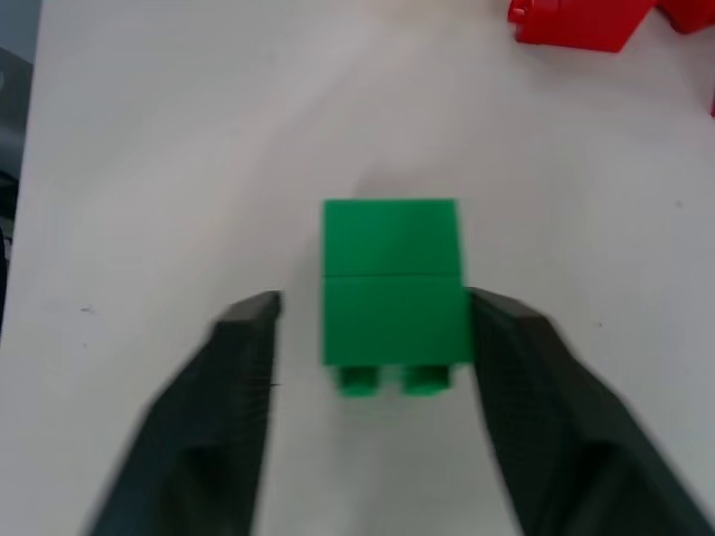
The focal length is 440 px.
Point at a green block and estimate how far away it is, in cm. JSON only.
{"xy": [396, 302], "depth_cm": 9.3}
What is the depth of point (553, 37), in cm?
15.5
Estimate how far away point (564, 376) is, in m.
0.067
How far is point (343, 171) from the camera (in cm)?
14.1
